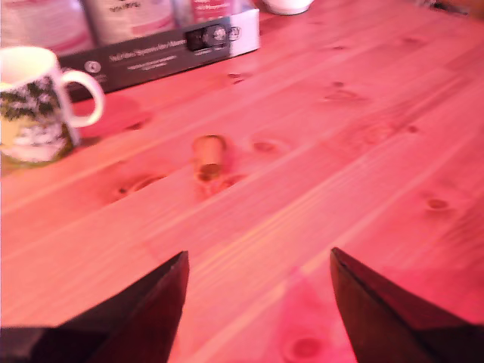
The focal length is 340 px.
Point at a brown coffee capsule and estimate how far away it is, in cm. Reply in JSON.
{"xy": [209, 155], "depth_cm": 31.6}
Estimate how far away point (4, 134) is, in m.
0.277
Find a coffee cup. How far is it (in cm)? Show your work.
Location: (34, 106)
Edge pixels: (52, 52), (52, 161)
Size in pixels = 161 - 52 = 109 px
Actual size ≈ 9.4 cm
Distance from the camera = focal length * actual size / size in pixels = 340 * 9.4 / 109 = 29.3 cm
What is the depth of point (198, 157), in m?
0.314
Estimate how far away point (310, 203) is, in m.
0.270
